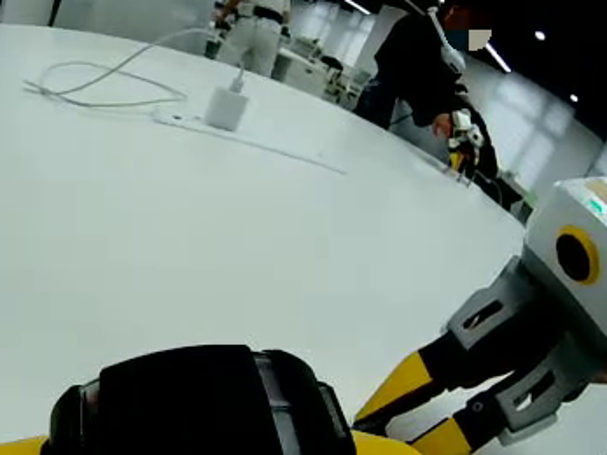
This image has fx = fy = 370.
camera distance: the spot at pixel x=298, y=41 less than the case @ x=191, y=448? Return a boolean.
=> False
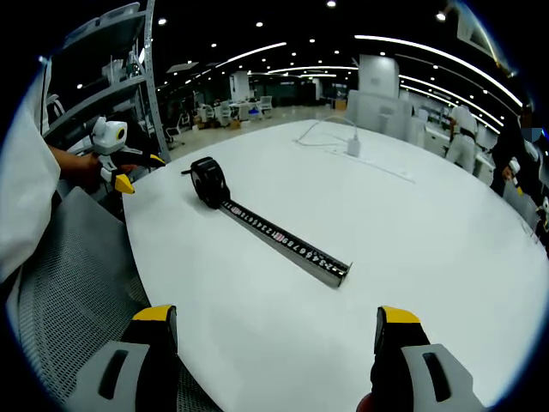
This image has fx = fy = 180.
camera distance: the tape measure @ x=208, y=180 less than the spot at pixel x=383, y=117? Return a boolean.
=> True
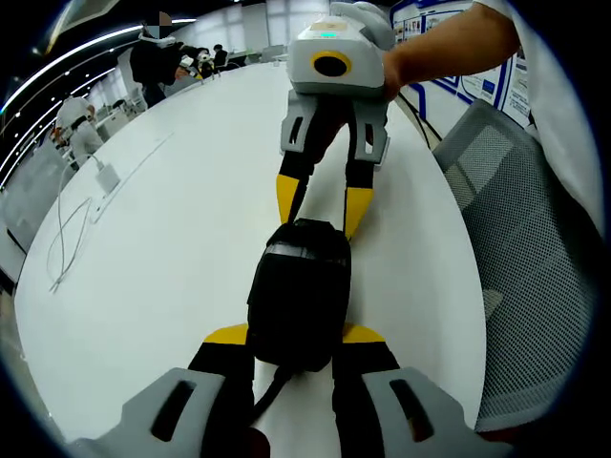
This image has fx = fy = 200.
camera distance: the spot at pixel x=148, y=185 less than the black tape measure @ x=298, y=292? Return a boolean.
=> False
